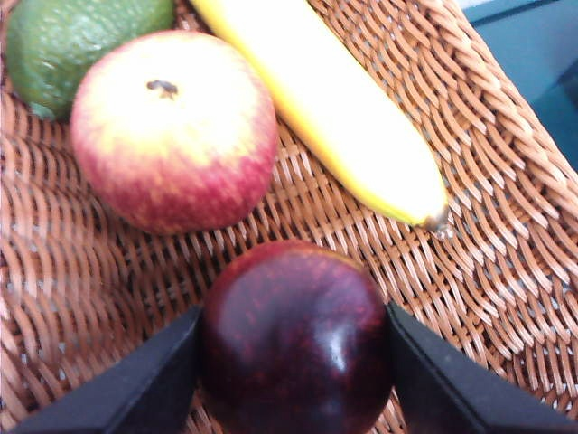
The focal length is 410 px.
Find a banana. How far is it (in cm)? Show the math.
Location: (334, 108)
Opposite edges: (295, 133), (366, 72)
Apparent size = √((366 − 295)² + (133 − 72)²) = 94 px
Actual size ≈ 3.7 cm
Distance = focal length × actual size / apparent size = 410 × 3.7 / 94 = 16.1 cm
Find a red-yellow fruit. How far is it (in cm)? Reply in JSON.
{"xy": [172, 127], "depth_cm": 12.4}
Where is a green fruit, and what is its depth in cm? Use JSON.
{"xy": [73, 41], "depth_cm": 15.4}
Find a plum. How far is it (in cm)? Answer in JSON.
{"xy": [297, 337], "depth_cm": 9.3}
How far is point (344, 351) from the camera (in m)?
0.093
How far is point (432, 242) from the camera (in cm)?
18.6
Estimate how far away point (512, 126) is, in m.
0.147
